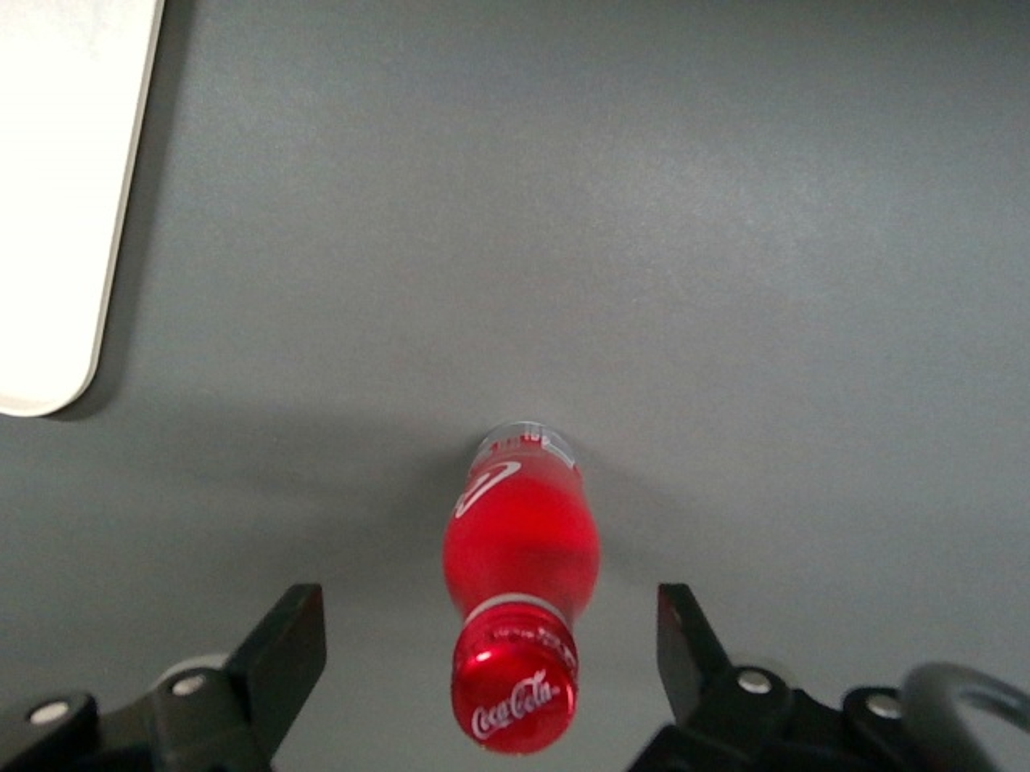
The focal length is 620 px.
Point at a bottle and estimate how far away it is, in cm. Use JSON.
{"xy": [520, 539], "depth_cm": 17.5}
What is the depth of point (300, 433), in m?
0.306
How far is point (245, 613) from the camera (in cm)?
31.5
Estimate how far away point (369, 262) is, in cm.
29.8
